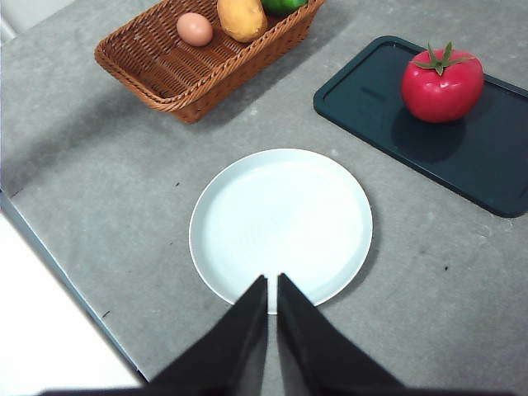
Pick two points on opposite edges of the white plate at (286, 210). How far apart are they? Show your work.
Real size ≈ 18.3 cm
Endpoints: (190, 248), (370, 212)
Size in the image = √((370 − 190)² + (248 − 212)²) = 184 px
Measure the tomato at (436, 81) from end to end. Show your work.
Real size ≈ 7.9 cm
Endpoints: (407, 65), (475, 103)
Size in the image = √((475 − 407)² + (103 − 65)²) = 78 px
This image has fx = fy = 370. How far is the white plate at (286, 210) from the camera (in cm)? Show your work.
Distance from the camera = focal length × real size / size in the image = 370 × 18.3 / 184 = 36.8 cm
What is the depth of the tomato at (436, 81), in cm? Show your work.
Distance from the camera = focal length × real size / size in the image = 370 × 7.9 / 78 = 37.5 cm
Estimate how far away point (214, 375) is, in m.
0.07
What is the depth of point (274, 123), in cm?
46.8
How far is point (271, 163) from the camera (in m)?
0.42
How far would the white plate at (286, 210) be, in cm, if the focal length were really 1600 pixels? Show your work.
Distance from the camera = focal length × real size / size in the image = 1600 × 18.3 / 184 = 159.1 cm
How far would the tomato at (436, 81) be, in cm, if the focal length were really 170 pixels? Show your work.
Distance from the camera = focal length × real size / size in the image = 170 × 7.9 / 78 = 17.2 cm
